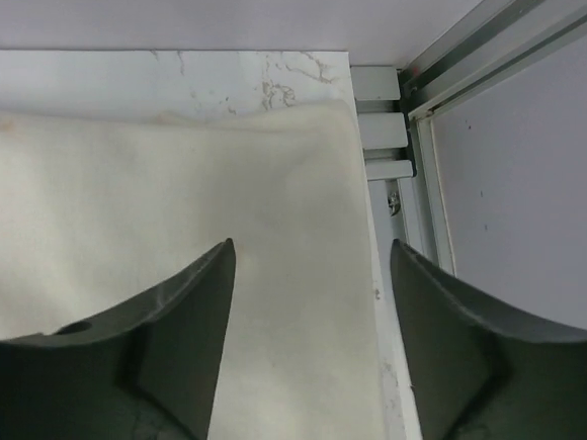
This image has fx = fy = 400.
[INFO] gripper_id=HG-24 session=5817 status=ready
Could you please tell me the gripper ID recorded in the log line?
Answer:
The gripper ID recorded in the log line is HG-24.
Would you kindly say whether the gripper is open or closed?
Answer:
Open
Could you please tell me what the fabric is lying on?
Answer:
A marble-patterned surface
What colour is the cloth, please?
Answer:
Cream or beige
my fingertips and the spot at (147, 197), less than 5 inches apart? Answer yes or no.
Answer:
yes
